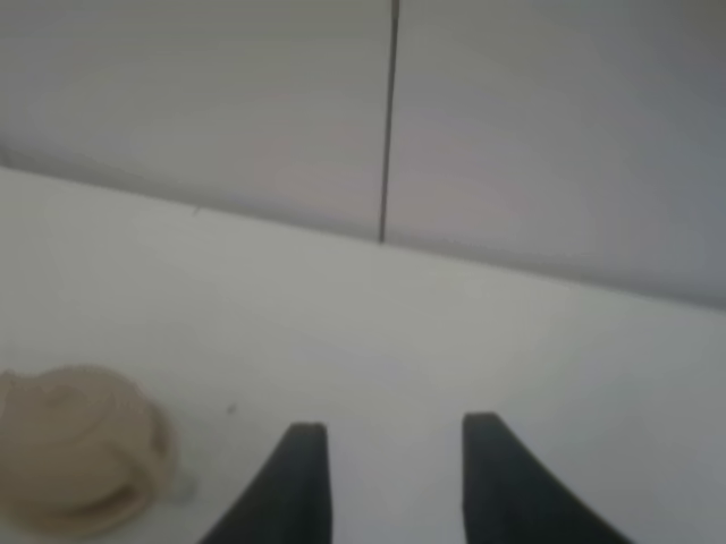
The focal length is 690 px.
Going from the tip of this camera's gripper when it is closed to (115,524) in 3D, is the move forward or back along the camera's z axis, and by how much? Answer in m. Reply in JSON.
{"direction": "forward", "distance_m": 0.287}

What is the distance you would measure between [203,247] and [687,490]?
1.367 feet

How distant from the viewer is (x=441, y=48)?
475 millimetres

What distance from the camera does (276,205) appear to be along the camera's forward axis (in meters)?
0.642

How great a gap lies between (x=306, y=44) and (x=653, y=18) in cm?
23.7

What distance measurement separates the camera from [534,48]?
0.455 metres

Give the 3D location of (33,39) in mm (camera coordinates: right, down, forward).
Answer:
(-281, -198, 590)

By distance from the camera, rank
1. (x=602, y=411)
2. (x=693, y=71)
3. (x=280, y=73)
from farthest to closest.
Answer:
(x=280, y=73) → (x=602, y=411) → (x=693, y=71)

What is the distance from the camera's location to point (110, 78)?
595 mm

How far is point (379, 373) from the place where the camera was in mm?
505

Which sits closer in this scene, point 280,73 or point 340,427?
point 340,427

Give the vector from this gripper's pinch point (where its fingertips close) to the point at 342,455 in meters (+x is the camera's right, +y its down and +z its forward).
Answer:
(-0.018, 0.090, 0.333)

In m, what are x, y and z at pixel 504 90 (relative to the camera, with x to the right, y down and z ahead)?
(0.096, -0.127, 0.485)

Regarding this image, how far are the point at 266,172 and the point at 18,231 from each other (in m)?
0.224

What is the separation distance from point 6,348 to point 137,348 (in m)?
0.097

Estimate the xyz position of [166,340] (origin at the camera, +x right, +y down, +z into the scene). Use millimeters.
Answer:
(-152, 52, 528)

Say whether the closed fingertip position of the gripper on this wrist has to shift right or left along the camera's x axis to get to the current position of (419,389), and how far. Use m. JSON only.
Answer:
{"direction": "right", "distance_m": 0.036}

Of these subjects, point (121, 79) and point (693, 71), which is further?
point (121, 79)

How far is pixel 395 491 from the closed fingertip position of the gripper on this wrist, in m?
0.334

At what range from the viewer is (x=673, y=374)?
0.513 metres

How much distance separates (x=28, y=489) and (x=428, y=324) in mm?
294

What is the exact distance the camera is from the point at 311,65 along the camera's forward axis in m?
0.525

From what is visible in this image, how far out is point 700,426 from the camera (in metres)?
0.479

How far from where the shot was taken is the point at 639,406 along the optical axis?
0.491 meters

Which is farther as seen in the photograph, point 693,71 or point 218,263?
point 218,263

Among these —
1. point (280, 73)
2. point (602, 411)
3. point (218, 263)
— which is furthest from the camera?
point (218, 263)

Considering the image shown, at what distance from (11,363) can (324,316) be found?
0.231m
